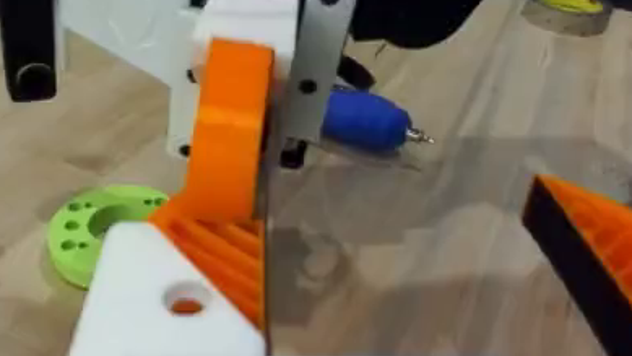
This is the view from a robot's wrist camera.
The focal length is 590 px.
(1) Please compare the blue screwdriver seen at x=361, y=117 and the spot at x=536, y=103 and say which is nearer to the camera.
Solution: blue screwdriver seen at x=361, y=117
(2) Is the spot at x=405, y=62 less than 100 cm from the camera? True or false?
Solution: true
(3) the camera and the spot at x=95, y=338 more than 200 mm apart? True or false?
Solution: false
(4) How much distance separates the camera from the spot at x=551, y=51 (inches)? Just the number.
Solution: 28.9
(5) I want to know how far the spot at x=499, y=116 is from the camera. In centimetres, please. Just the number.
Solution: 59.2
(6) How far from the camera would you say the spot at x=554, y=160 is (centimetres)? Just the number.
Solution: 53.9
